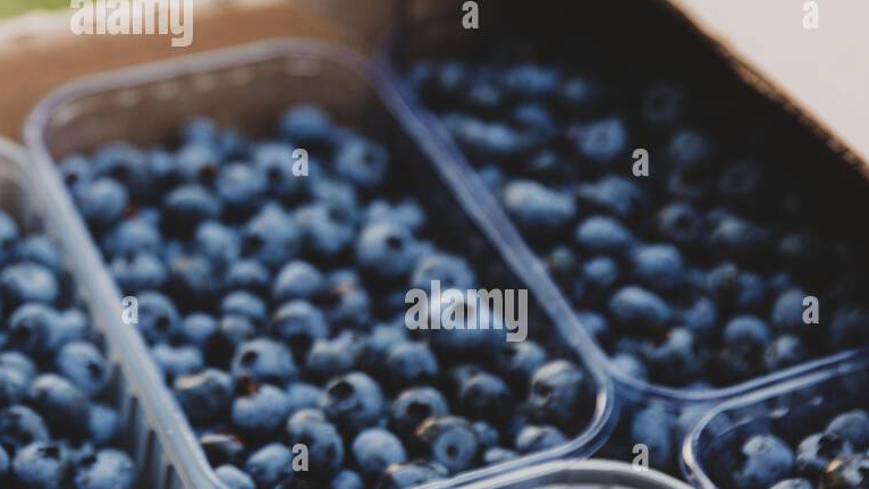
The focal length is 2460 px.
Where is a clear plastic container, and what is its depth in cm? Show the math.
Location: (250, 110)
Opposite edges: (73, 84), (599, 443)
Size in the image = sqrt((599 - 73)^2 + (443 - 84)^2) = 637 px
Physical size ≈ 14.8 cm
Distance from the camera = focal length * physical size / size in the image = 2460 * 14.8 / 637 = 57.2 cm
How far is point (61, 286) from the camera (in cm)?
52.7
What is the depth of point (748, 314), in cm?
51.3
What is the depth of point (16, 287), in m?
0.518
